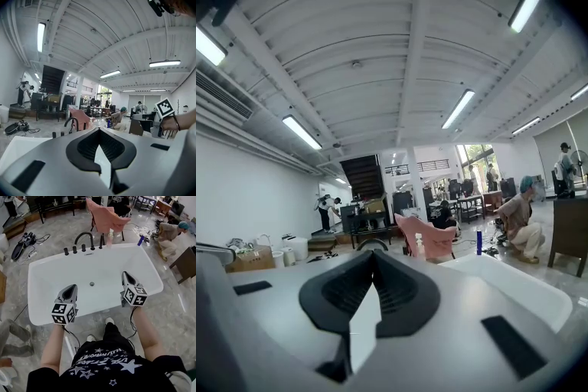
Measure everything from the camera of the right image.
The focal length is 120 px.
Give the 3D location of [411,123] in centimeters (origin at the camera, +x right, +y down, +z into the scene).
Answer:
(54.2, -185.6, 268.3)

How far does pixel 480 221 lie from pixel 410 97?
3790 millimetres

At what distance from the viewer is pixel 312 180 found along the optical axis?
3858 mm

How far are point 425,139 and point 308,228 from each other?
4879 millimetres

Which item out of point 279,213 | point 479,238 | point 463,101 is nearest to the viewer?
point 479,238

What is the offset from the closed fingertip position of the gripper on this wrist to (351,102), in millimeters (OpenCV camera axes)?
(-668, -1743, 1519)

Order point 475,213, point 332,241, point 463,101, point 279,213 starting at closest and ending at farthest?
point 463,101 → point 279,213 → point 332,241 → point 475,213

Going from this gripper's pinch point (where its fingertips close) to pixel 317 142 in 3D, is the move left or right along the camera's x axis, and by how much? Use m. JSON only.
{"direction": "left", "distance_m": 1.581}

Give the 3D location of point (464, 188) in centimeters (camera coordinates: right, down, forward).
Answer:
(260.8, -27.6, 386.4)

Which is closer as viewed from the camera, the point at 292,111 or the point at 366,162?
the point at 292,111

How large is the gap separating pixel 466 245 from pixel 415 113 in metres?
3.002

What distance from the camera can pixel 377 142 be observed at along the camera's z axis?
3.282 m

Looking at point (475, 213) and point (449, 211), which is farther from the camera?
point (475, 213)

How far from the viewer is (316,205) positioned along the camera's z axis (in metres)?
3.787

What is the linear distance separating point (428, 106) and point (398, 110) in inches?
26.25

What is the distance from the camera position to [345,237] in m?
3.123

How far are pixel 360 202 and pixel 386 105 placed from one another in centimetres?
313.9

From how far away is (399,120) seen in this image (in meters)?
2.333

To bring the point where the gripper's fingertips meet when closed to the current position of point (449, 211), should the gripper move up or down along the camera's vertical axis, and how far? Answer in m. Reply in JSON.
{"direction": "down", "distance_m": 0.309}

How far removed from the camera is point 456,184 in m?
3.948

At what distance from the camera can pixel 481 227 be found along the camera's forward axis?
8.838 feet

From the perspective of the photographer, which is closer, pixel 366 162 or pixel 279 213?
pixel 279 213

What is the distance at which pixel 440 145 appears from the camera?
362.1 centimetres

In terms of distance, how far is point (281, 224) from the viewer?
2.098 metres

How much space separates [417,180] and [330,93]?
298.8 cm

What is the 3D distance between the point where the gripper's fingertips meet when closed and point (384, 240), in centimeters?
317.3

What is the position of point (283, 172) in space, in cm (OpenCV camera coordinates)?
(-303.5, -65.5, 235.2)
